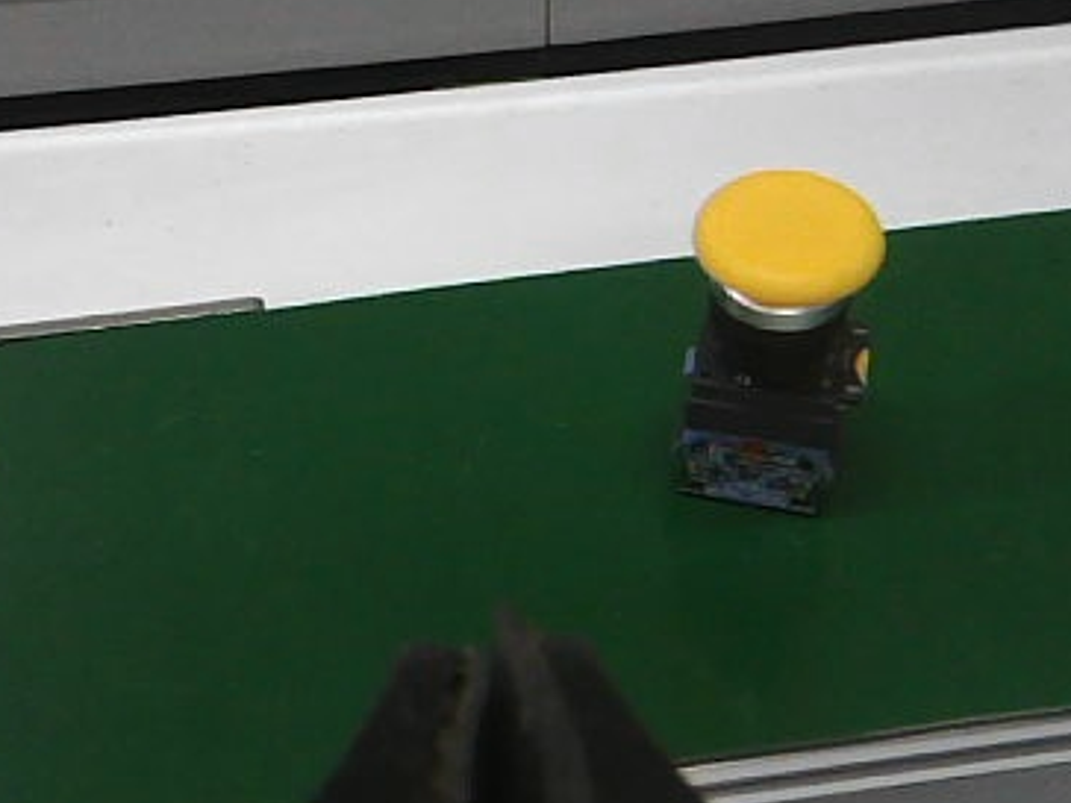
the yellow button seen at (784,236) camera range (centimetres): 28.5
the yellow button seen at (784,236) width, estimated (centimetres): 3.7
